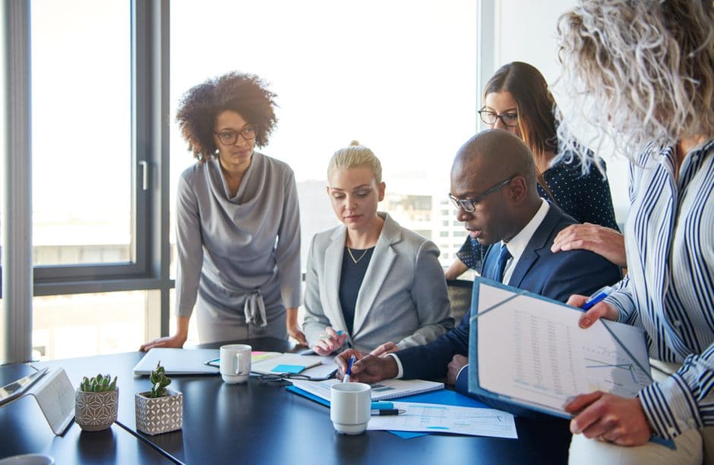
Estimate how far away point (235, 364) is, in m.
1.770
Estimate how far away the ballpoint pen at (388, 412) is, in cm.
146.3
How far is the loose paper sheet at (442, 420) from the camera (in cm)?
141.5
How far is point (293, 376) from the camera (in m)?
1.780
